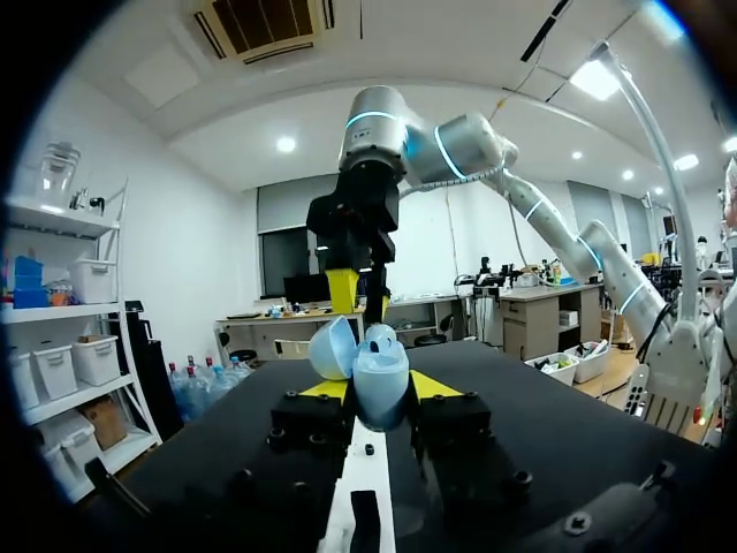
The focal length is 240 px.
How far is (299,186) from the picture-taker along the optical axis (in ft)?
9.97

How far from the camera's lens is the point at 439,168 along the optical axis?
348mm

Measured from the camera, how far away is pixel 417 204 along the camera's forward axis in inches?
120.64

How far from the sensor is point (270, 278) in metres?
3.07

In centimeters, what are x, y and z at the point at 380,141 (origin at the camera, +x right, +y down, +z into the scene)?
(0.1, -17.5, 26.8)

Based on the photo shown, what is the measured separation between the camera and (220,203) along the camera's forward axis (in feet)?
8.03

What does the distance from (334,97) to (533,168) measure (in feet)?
9.56

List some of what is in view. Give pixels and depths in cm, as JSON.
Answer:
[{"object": "earbud case", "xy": [379, 381], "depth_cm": 9.7}]

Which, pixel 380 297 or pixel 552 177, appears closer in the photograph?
pixel 380 297

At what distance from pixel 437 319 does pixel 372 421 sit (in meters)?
2.70

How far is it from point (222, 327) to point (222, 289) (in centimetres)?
45.4

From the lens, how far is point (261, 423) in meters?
0.32

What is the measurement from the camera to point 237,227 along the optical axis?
2886mm

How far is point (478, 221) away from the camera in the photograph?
3.04 metres

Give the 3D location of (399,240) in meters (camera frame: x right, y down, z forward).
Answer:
(0.243, -0.520, 3.041)

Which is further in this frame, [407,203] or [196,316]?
[407,203]

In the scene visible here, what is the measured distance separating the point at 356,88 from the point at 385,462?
81.72 inches

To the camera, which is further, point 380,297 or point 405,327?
point 405,327
